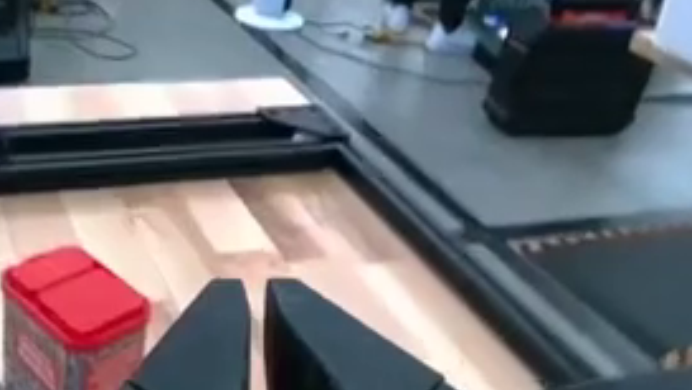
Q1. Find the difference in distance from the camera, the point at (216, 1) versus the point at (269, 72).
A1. About 0.56 metres.

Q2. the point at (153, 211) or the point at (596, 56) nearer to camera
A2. The point at (153, 211).

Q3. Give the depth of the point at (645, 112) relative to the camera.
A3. About 3.32 metres.

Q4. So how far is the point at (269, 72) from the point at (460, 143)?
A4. About 0.72 metres.

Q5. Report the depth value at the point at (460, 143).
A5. About 2.76 metres.

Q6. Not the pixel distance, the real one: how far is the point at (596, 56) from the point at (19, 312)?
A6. About 2.75 metres.

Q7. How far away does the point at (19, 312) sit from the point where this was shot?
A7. About 0.36 metres.

